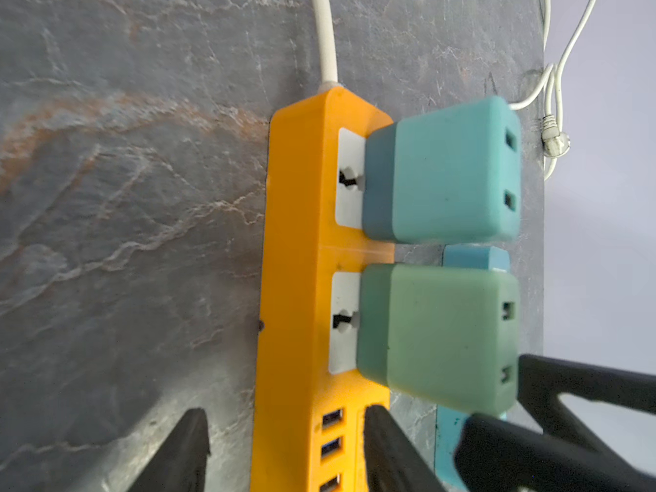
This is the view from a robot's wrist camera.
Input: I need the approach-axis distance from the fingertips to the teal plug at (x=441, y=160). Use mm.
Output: Approximately 44 millimeters
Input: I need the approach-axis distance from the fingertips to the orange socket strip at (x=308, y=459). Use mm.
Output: Approximately 6 millimeters
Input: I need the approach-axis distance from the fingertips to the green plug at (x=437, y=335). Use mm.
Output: Approximately 18 millimeters
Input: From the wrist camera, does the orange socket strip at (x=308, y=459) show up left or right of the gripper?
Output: Right
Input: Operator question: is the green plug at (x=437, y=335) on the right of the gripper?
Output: Yes
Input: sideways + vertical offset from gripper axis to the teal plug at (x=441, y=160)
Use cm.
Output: Right by 5.3 centimeters, up by 6.1 centimeters
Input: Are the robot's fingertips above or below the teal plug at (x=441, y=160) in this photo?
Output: Below
